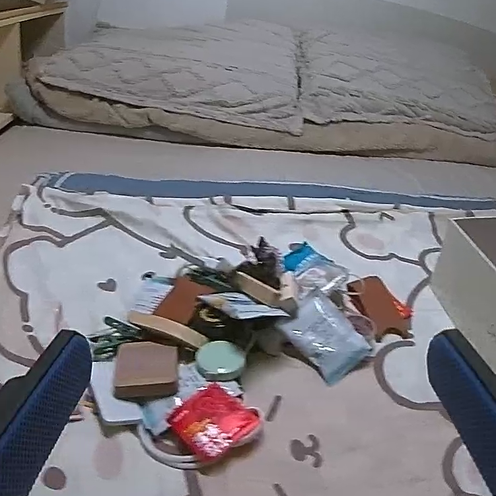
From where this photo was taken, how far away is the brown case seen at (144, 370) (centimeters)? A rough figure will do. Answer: The depth is 37 centimeters.
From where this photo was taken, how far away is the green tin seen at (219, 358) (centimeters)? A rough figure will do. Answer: The depth is 40 centimeters.
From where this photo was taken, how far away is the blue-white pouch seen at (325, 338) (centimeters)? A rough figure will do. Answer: The depth is 43 centimeters.
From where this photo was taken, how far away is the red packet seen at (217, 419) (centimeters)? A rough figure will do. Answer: The depth is 34 centimeters.
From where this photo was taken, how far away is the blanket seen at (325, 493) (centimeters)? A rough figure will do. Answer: The depth is 30 centimeters.
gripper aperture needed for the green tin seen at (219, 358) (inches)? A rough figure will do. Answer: I'd estimate 2 inches.
